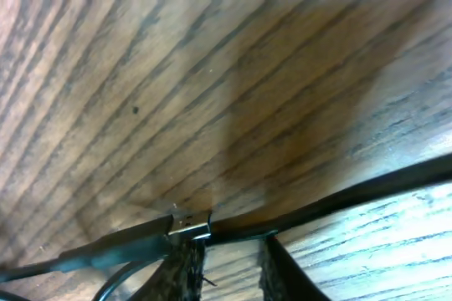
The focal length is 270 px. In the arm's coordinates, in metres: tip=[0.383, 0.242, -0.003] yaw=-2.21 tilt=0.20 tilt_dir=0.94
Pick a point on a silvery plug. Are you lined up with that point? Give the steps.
Silvery plug: at (189, 225)
Where the gripper would land: (236, 242)
Gap right in the picture: about -0.016 m
Gap up in the picture: about 0.007 m
Picture right, in the arm's axes = (cos(yaw), sin(yaw)) = (cos(-2.21), sin(-2.21)) = (-0.597, -0.803)
Picture up, in the arm's axes = (-sin(yaw), cos(yaw)) = (0.803, -0.597)
Move = gap right * picture right + gap up * picture up = -0.016 * (-0.597, -0.803) + 0.007 * (0.803, -0.597) = (0.015, 0.009) m
Target = tip + move = (0.383, 0.242) + (0.015, 0.009) = (0.398, 0.251) m
Distance to move = sqrt(0.015^2 + 0.009^2) = 0.017 m
Lined up (within 0.02 m)? 0.017 < 0.02, so yes
